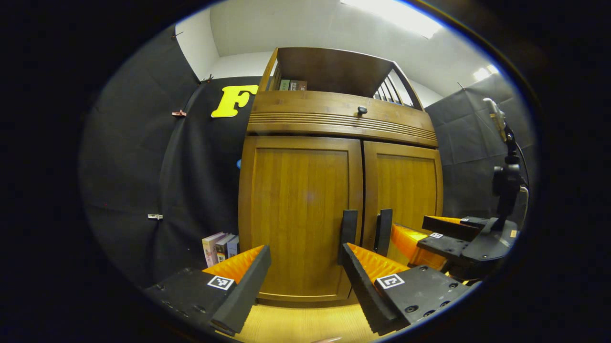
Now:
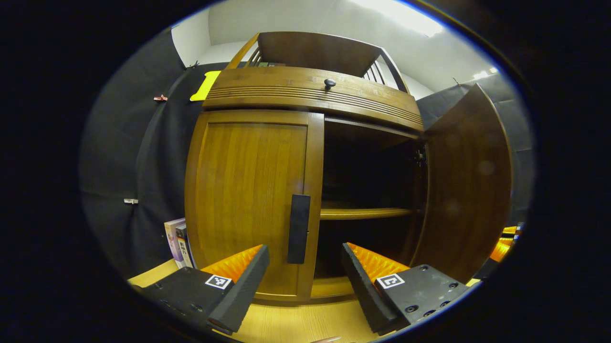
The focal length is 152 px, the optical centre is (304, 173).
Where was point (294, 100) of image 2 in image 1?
[334, 128]
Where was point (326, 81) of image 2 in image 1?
[359, 108]
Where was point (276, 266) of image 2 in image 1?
[323, 269]
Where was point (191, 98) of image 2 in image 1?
[212, 114]
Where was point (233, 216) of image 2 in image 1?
[288, 231]
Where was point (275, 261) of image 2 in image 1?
[324, 265]
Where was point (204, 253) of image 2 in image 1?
hidden
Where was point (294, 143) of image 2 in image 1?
[338, 166]
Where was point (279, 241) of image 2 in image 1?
[328, 249]
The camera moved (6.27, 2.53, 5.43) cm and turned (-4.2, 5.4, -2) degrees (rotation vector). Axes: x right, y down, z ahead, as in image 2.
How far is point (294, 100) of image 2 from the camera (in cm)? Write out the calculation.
Match in image 1: (334, 128)
Lens distortion: too large to triangulate
Estimated depth: about 27.8 cm
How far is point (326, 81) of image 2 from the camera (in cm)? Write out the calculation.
Match in image 1: (359, 108)
Lens distortion: too large to triangulate
Estimated depth: about 27.5 cm
